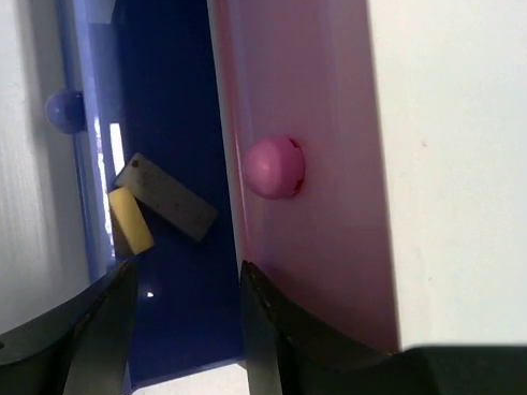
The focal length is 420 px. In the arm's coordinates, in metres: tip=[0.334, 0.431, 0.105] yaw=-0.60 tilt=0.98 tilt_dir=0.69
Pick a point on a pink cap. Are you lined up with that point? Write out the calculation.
Pink cap: pixel (273, 164)
Spot straight below the gripper: (133, 260)
Error right in the image ~ 0.010 m
Error up in the image ~ 0.033 m
Image right, in the arm's axes = (cos(yaw), sin(yaw)) = (cos(-0.60), sin(-0.60)) = (0.825, -0.565)
Image up, in the arm's axes = (-sin(yaw), cos(yaw)) = (0.565, 0.825)
Move = error right * image right + error up * image up = 0.010 * (0.825, -0.565) + 0.033 * (0.565, 0.825) = (0.027, 0.022) m
New position = tip + move = (0.334, 0.431) + (0.027, 0.022) = (0.361, 0.453) m
Length of the move = sqrt(0.027**2 + 0.022**2) = 0.035 m
Lined up (within 0.02 m)? 0.035 >= 0.02, so no
